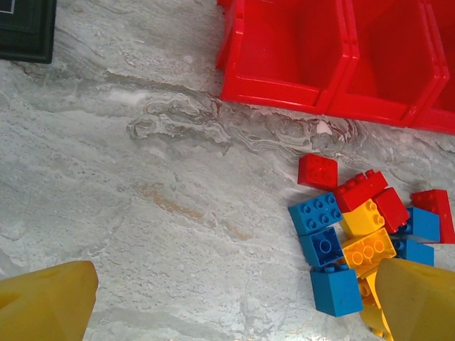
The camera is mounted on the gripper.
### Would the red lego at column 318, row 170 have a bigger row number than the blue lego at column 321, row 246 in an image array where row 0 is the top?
no

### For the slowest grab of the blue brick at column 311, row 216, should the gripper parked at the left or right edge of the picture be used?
left

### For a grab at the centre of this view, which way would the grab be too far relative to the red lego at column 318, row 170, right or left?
left

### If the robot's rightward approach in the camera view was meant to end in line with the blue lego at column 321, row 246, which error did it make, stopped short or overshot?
stopped short

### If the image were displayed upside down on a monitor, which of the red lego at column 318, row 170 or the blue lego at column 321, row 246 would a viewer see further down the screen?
the red lego

